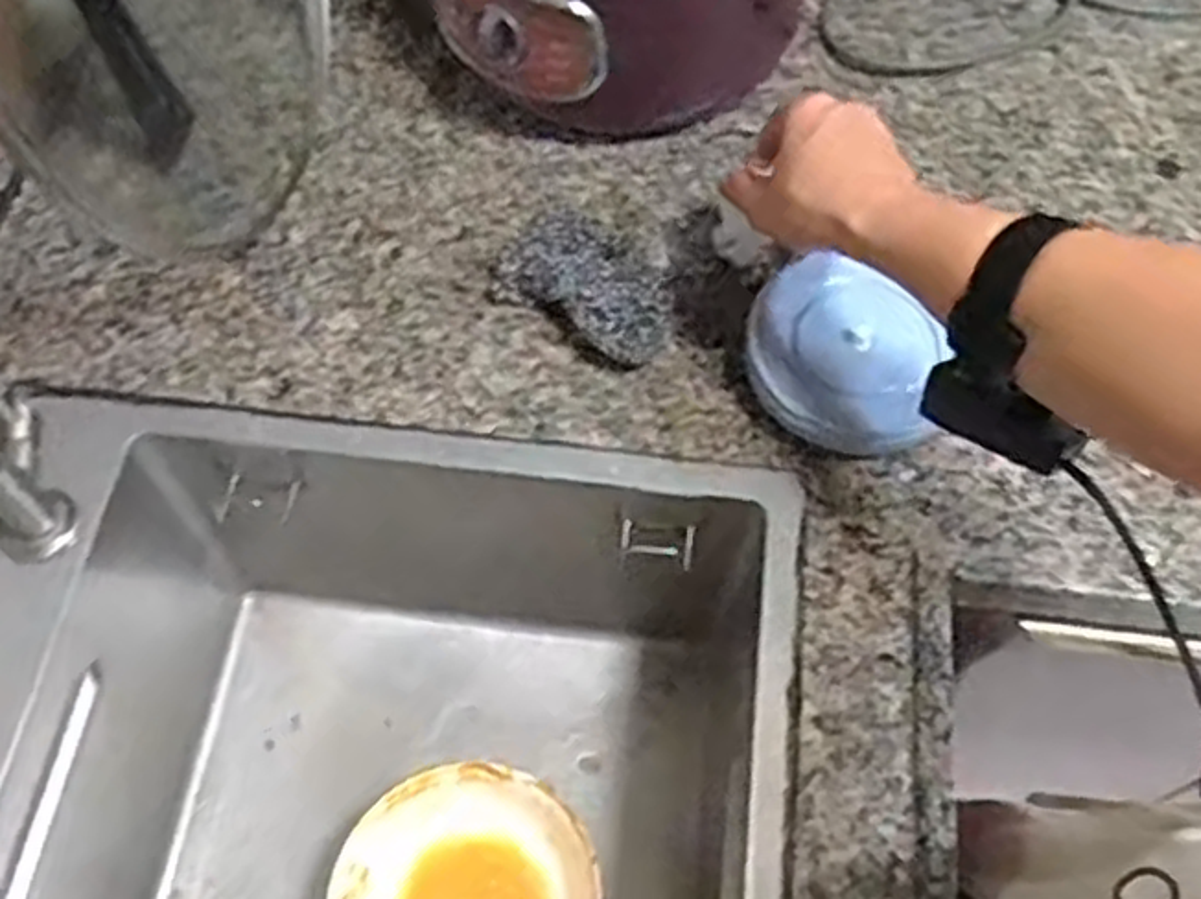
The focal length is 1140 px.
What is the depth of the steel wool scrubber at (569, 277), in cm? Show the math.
Opposite edges: (501, 247), (665, 343)
Physical size ≈ 11.1 cm
Size in the image = √((665 - 501)² + (343 - 247)²) = 190 px
Depth = focal length · physical size / size in the image = 1140 · 11.1 / 190 = 66.6 cm
